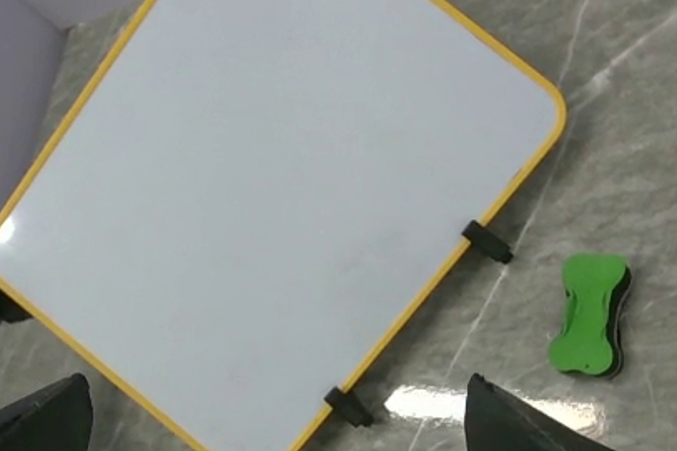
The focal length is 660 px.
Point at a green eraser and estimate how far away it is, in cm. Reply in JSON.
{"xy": [586, 348], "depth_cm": 38.0}
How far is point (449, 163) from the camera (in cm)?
43.1
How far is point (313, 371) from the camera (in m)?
0.462
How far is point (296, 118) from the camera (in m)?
0.436
